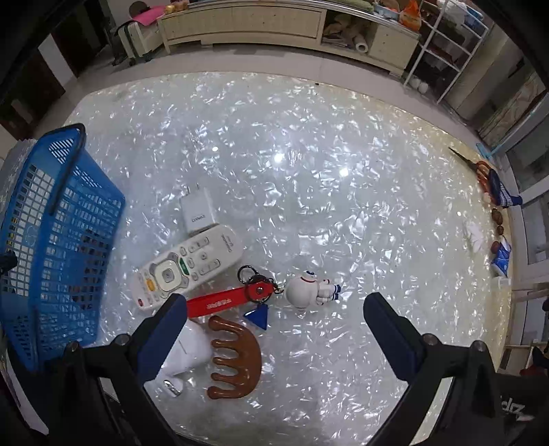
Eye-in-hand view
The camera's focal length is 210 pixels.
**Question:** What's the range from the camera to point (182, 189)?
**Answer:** 250 mm

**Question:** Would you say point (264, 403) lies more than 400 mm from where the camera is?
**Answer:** no

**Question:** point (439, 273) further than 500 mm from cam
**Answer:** no

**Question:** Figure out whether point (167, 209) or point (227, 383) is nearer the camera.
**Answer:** point (227, 383)

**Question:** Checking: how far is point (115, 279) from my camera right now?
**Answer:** 216 mm

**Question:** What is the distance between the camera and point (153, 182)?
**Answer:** 252 mm

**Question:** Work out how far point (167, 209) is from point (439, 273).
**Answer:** 378 mm

